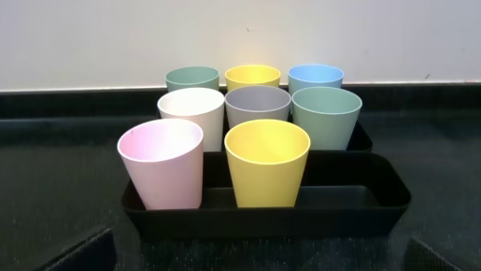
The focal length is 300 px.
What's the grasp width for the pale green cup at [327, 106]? 0.066 m.
